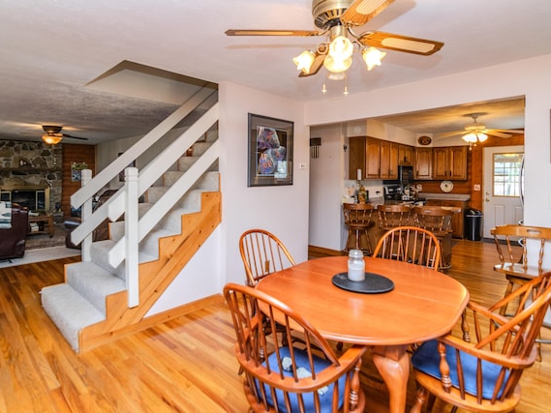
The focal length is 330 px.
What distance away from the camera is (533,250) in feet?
9.66

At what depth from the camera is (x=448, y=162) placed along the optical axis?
24.3 feet

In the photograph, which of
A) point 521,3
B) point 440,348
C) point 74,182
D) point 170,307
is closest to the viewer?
point 440,348

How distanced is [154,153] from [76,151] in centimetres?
378

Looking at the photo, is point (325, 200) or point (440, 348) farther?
point (325, 200)

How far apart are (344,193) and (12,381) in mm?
4904

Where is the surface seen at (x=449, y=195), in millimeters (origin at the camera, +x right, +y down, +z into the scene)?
(3784, -232, 7364)

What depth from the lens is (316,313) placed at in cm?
147

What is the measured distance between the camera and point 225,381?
2.14 m

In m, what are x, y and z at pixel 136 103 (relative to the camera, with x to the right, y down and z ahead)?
(-1.81, -1.33, 4.27)

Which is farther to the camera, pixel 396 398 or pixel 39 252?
pixel 39 252

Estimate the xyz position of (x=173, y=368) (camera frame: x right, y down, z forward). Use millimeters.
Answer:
(-703, 1123, 2278)

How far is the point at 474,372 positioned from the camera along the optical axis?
1459 mm

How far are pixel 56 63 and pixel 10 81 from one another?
36.7 inches

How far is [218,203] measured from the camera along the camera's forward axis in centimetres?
348

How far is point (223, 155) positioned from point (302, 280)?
1991 millimetres

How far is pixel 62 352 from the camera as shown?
2453 mm

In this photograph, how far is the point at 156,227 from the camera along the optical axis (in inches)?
139

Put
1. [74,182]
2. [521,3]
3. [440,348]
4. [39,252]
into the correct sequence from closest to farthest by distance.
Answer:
[440,348] < [521,3] < [39,252] < [74,182]

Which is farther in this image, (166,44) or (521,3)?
(166,44)

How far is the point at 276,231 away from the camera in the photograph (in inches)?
162

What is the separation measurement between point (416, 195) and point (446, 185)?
26.0 inches

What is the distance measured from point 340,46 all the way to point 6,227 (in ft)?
17.5
